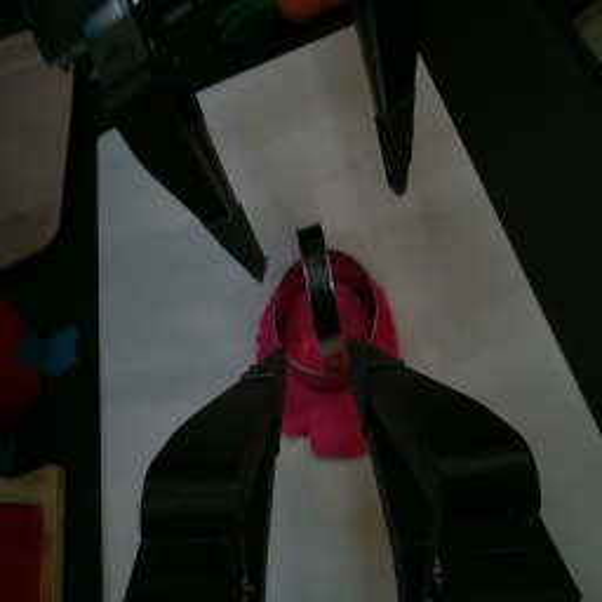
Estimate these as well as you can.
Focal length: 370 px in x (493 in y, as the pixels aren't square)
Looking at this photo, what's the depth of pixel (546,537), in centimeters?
6.9
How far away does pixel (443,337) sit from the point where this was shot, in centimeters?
21.8
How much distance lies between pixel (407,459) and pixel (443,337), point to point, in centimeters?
14.2
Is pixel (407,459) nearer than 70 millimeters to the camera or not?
no
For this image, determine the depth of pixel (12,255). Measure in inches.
11.2
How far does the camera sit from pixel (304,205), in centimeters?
26.2
